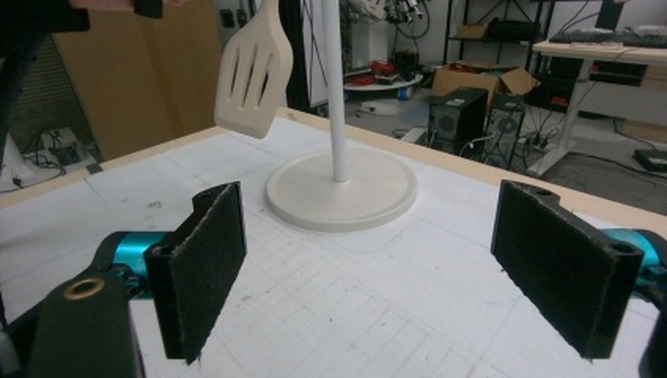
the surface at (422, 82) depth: 3258 millimeters.
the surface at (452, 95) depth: 1841 millimeters.
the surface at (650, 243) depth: 73 millimeters.
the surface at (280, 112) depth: 822 millimeters.
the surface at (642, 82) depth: 1732 millimeters.
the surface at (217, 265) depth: 84 millimeters.
